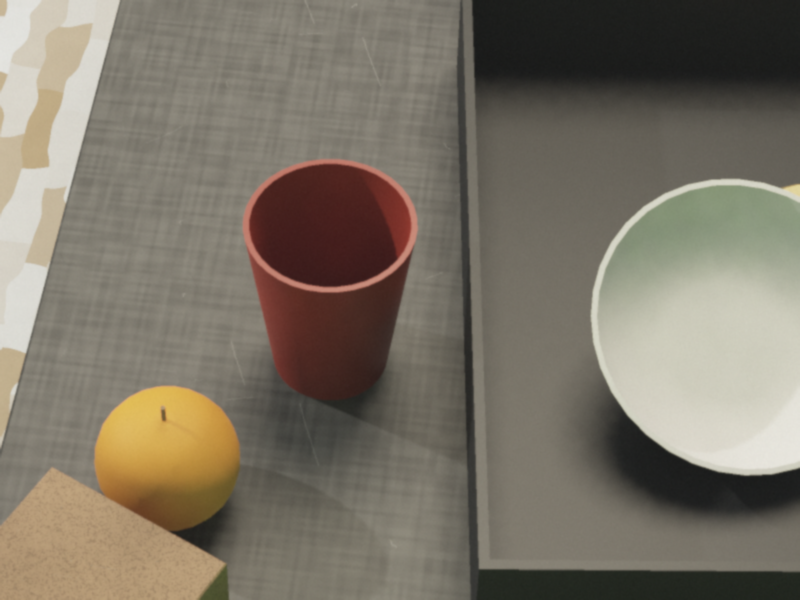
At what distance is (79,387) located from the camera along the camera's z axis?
127.4cm

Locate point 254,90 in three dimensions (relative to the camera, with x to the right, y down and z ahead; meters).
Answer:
(-0.086, -0.124, 1.412)

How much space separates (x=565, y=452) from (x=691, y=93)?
0.27 m

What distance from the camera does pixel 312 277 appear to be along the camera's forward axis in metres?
1.29

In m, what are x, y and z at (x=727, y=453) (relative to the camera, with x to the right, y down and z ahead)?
(0.169, 0.079, 1.234)

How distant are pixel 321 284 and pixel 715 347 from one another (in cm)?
21.4

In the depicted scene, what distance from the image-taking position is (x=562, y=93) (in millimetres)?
1412

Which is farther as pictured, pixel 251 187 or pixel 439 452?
pixel 251 187

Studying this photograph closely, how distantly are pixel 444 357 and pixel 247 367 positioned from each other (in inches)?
4.19

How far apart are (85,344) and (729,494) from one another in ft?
1.16

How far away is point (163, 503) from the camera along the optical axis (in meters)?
1.18

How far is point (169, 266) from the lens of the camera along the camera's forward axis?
52.25 inches

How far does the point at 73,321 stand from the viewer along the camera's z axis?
1302mm

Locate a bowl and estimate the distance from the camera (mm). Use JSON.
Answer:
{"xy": [707, 324], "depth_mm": 1268}

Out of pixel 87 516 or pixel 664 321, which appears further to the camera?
pixel 664 321

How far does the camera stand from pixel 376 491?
1.24 m

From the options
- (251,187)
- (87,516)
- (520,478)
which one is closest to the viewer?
(87,516)

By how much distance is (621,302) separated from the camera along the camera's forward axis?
4.113 ft
